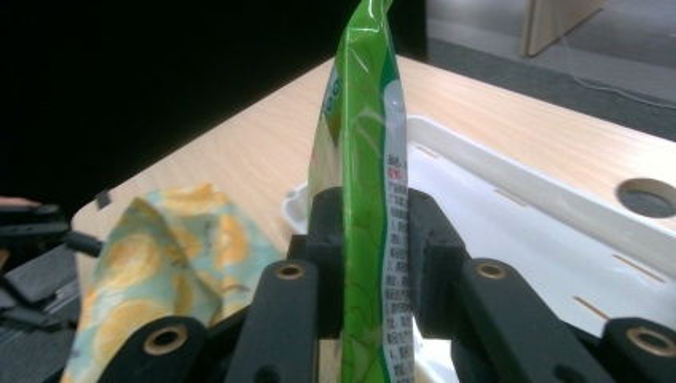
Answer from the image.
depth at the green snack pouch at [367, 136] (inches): 3.4
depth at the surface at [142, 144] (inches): 32.1
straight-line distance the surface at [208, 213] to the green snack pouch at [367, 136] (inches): 8.8
